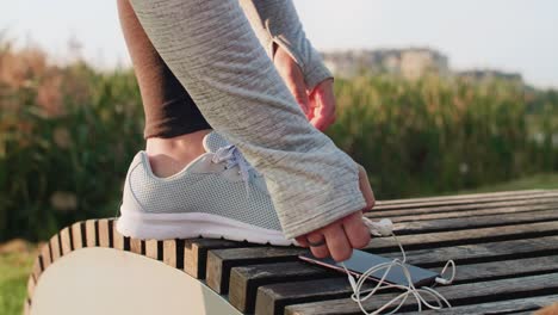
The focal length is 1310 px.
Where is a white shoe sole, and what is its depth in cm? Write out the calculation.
Position in the image: (196, 227)
Opposite edges: (117, 222), (296, 241)
Size in the image = √((296 - 117)² + (241 - 222)²) = 180 px
Actual size ≈ 22.3 cm
Distance from the camera = focal length × actual size / size in the image = 1310 × 22.3 / 180 = 162.3 cm
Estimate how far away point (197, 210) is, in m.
1.629
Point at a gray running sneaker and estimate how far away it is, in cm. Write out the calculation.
Position in the image: (200, 199)
Opposite edges: (124, 197), (272, 204)
Size in the image = √((272 - 124)² + (204 - 197)²) = 148 px
Actual size ≈ 18.3 cm
Distance from the camera = focal length × actual size / size in the image = 1310 × 18.3 / 148 = 162.0 cm
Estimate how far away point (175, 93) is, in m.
1.621
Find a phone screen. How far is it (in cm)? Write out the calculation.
Position in the image: (371, 261)
Opposite edges: (298, 255), (439, 276)
Size in the image = √((439 - 298)² + (276 - 255)²) = 143 px
Actual size ≈ 16.2 cm
Distance from the camera = focal length × actual size / size in the image = 1310 × 16.2 / 143 = 148.4 cm
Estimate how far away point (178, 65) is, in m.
1.418
